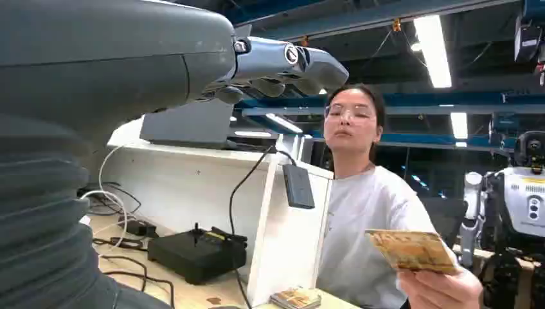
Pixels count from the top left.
the point at [166, 119] depth from viewpoint: 748 millimetres
